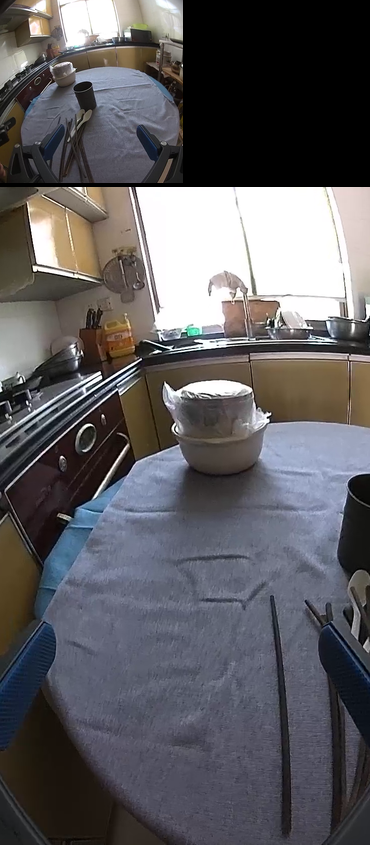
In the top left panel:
Given the dark round utensil holder located at <85, 97> and the spot at <128, 75>, return the one closer to the camera.
Options: the spot at <128, 75> | the dark round utensil holder located at <85, 97>
-> the dark round utensil holder located at <85, 97>
Given the grey-clothed round table located at <126, 105> and the spot at <113, 55>, return the one closer to the camera.
Options: the grey-clothed round table located at <126, 105> | the spot at <113, 55>
-> the grey-clothed round table located at <126, 105>
Given the spot at <128, 51> and the spot at <77, 38>, return the one closer to the camera.
Options: the spot at <128, 51> | the spot at <77, 38>
-> the spot at <128, 51>
Given the spot at <114, 112> and the spot at <104, 169>, return the one closer to the camera.
Options: the spot at <104, 169> | the spot at <114, 112>
-> the spot at <104, 169>
quick q: the spot at <141, 47> under 0.55 m from the cam?
Options: Yes | No
-> No
Distance of the spot at <128, 75> relative to the grey-clothed round table located at <126, 105>?
Options: 0.154 m | 0.299 m | 0.581 m
-> 0.299 m
I'm wondering how far the dark round utensil holder located at <85, 97> is from the spot at <114, 112>.
Options: 0.251 m | 0.123 m | 0.512 m | 0.060 m
-> 0.123 m
